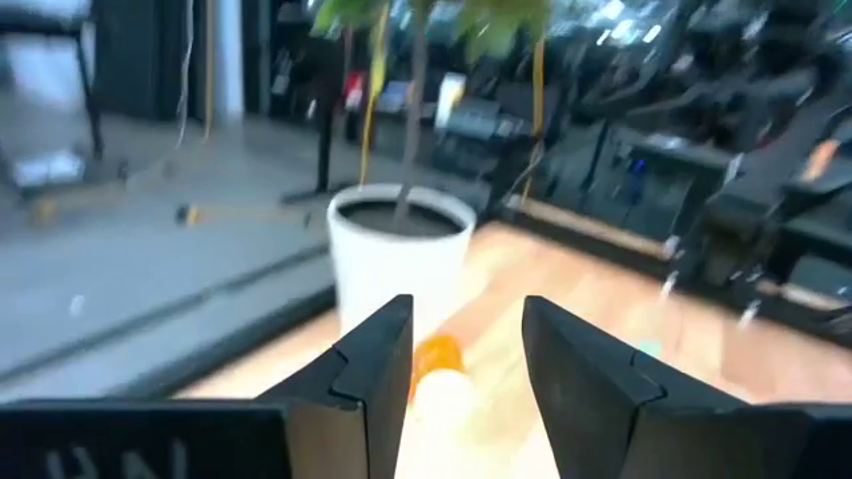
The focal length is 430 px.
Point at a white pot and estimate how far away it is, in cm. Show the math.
Pixel: (389, 265)
Opposite edges: (332, 255), (461, 269)
Span in the image = √((461 - 332)² + (269 - 255)²) = 130 px
Physical span ≈ 11.5 cm
Depth = focal length × physical span / span in the image = 430 × 11.5 / 130 = 38.0 cm
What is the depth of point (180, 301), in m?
1.926
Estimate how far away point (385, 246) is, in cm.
34.6
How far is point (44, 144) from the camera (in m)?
3.172
